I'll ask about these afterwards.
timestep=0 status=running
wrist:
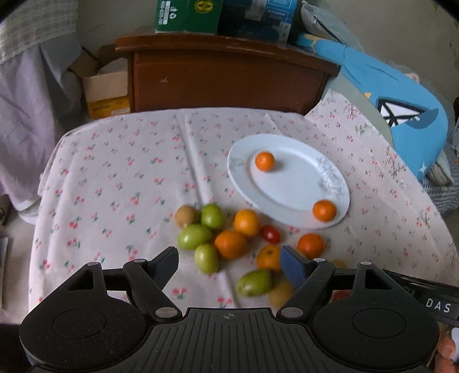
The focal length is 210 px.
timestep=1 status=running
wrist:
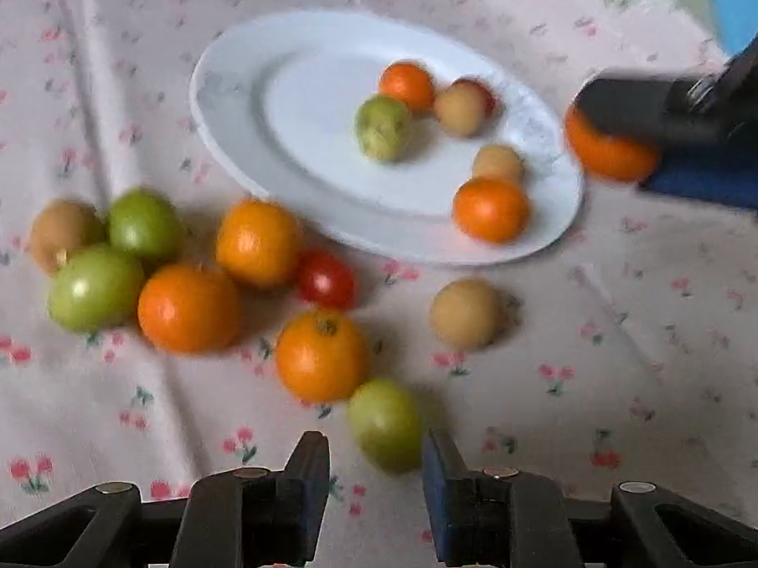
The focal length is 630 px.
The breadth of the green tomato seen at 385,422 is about 2.3 centimetres.
